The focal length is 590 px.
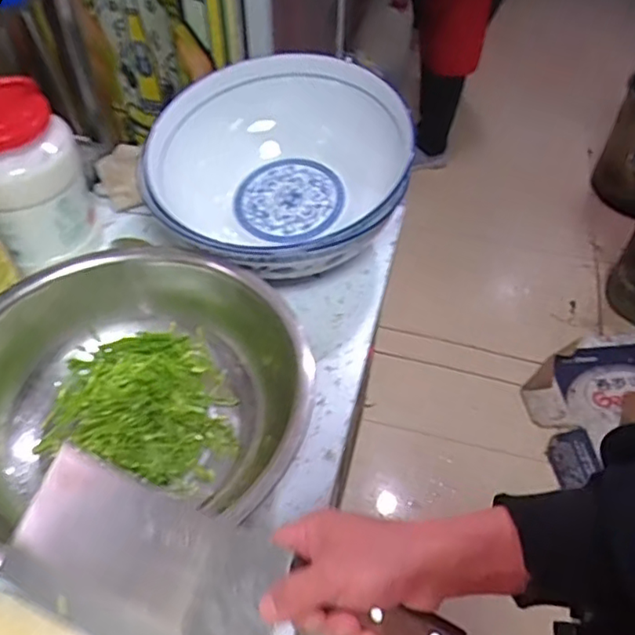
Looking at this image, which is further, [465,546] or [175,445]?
[175,445]

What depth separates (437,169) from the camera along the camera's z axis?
264.0cm

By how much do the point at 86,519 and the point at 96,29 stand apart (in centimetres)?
106.5

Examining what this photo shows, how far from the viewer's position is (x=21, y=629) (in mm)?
489

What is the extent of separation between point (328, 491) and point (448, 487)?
102.8 centimetres

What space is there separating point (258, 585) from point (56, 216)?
1.881 ft

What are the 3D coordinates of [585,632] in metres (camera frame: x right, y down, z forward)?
(0.172, 0.202, 0.381)

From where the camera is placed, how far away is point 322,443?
2.166ft

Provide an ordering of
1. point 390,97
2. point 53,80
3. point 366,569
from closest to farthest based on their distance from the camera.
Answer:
point 366,569, point 390,97, point 53,80

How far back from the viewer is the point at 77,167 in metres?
0.798

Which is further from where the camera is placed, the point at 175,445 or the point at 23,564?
the point at 175,445

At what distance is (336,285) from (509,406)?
1.119 meters

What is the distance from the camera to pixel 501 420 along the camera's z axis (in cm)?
170.3

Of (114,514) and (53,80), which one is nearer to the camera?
(114,514)

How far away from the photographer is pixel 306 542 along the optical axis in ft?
1.325

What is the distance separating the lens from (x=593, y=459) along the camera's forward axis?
1.614 m

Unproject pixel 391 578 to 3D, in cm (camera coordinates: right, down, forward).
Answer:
(4.6, 16.2, 36.7)

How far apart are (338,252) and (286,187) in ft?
0.725

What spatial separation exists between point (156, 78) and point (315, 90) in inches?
19.58

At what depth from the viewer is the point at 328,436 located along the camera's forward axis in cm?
66.7

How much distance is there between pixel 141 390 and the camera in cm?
65.8

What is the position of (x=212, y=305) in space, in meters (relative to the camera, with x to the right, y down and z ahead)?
(-0.124, -0.014, 0.694)

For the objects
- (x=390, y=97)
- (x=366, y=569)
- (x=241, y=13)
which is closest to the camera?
(x=366, y=569)
